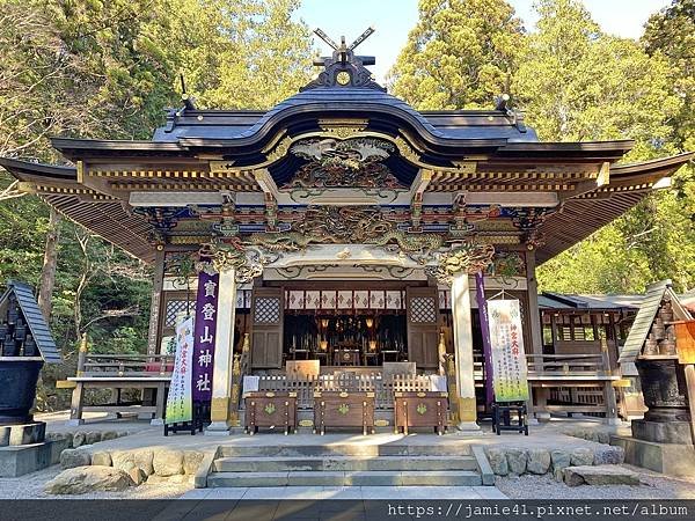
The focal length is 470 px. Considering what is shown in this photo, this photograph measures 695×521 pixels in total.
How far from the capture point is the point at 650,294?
23.1 ft

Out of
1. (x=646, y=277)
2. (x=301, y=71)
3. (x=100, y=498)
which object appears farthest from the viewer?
(x=301, y=71)

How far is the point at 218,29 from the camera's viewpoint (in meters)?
27.4

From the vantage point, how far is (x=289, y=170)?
807 cm

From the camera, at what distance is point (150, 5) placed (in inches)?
816

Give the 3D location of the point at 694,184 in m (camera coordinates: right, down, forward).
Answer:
(12.89, -2.82, 17.59)

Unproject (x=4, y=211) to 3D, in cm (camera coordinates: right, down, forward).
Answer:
(-1059, -152, 1459)

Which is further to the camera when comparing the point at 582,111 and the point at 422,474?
the point at 582,111

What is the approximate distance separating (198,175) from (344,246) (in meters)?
2.82

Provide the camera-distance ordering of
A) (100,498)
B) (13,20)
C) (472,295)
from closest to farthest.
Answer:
1. (100,498)
2. (472,295)
3. (13,20)

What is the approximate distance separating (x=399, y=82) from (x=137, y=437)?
21.5 m

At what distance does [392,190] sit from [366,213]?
630 millimetres

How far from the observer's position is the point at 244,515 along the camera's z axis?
4.49 metres

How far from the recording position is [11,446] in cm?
655

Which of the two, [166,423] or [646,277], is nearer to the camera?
[166,423]

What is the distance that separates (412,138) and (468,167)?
1005 mm

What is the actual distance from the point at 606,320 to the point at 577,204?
7669 millimetres

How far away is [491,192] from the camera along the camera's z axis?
841 centimetres

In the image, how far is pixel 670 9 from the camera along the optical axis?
72.7ft

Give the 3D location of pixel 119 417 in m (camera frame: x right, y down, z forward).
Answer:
(-5.28, 3.64, 10.98)

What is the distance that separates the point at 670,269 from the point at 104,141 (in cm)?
1892

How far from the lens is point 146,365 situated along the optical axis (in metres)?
9.76
